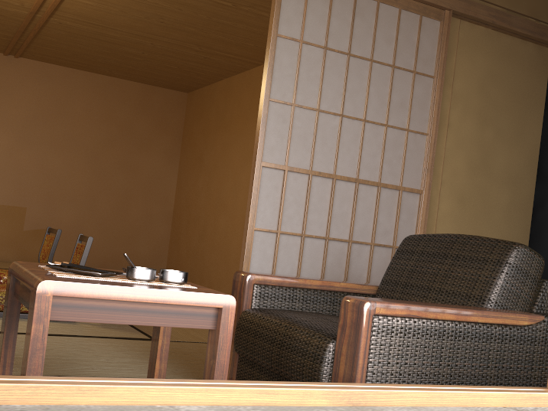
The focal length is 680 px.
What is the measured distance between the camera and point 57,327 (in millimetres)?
3878

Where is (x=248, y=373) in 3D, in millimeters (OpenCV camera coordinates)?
(-94, 616, 2463)

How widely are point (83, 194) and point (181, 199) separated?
1261 millimetres

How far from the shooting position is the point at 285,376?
217 centimetres

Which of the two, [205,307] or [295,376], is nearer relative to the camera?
[205,307]

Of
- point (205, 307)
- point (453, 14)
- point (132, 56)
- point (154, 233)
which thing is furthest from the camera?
point (154, 233)

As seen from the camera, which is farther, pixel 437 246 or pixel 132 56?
pixel 132 56

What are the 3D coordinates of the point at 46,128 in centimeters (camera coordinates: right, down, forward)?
(-283, -95, 830)

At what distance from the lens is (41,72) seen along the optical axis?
8.27 meters

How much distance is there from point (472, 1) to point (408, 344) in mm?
2271

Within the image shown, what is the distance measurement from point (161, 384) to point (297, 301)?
5.23 ft

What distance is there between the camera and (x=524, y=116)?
3.91m

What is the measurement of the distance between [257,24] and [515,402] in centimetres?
493

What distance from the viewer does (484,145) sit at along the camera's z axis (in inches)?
148

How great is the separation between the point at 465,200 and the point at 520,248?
53.5 inches

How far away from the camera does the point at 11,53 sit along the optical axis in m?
8.02

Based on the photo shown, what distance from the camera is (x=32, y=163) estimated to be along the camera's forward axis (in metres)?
8.23

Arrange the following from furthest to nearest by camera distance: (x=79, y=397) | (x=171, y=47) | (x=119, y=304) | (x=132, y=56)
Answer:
(x=132, y=56)
(x=171, y=47)
(x=119, y=304)
(x=79, y=397)

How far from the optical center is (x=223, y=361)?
6.04ft

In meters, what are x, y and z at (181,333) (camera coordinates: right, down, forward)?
(-0.59, 0.82, 4.28)

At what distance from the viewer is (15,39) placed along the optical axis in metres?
7.23

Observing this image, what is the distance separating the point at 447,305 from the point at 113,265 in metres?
7.12

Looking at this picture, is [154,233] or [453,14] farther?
[154,233]
